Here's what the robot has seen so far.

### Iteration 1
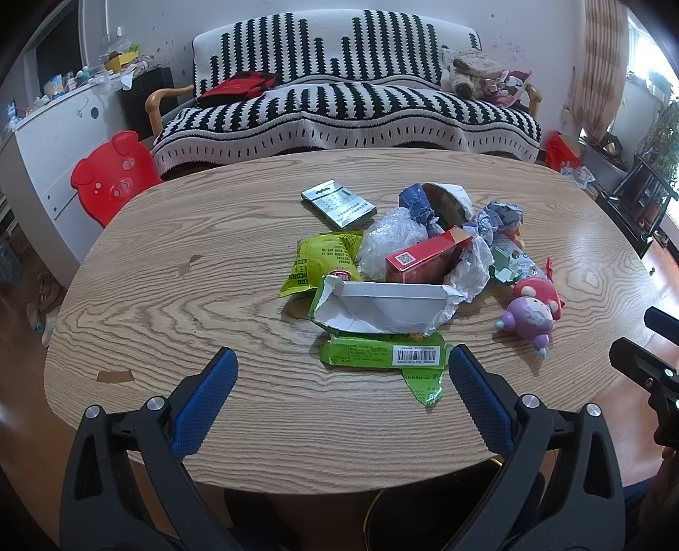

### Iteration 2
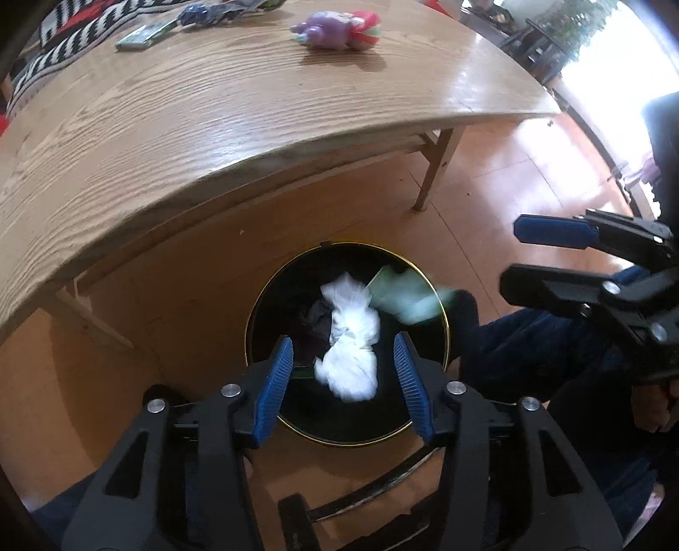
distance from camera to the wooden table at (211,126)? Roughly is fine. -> The camera is separated from the wooden table at (211,126) by 12 cm.
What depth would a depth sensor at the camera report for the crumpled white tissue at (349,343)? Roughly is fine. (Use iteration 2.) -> Measured from the camera, the crumpled white tissue at (349,343) is 29 cm away.
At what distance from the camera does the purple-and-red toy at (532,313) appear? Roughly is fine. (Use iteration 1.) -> Along the camera's viewing axis, the purple-and-red toy at (532,313) is 19 cm out.
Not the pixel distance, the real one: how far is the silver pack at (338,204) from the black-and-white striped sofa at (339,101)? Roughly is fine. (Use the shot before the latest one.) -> The segment joining the silver pack at (338,204) and the black-and-white striped sofa at (339,101) has a length of 65 cm.
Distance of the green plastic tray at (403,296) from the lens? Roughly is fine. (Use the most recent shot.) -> In camera coordinates, the green plastic tray at (403,296) has a depth of 32 cm.
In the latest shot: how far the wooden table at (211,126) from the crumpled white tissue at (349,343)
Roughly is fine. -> The vector from the wooden table at (211,126) to the crumpled white tissue at (349,343) has a length of 26 cm.
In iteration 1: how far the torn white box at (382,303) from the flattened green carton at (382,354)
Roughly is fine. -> In the real scene, the torn white box at (382,303) and the flattened green carton at (382,354) are separated by 4 cm, point to point.
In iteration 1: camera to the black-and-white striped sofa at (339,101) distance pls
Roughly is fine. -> The distance between the lens and the black-and-white striped sofa at (339,101) is 75 cm.
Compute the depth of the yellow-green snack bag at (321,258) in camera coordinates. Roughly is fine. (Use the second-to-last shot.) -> The yellow-green snack bag at (321,258) lies at roughly 24 cm from the camera.
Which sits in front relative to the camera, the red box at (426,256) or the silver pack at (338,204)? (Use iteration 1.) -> Of the red box at (426,256) and the silver pack at (338,204), the one in front from the camera's view is the red box.
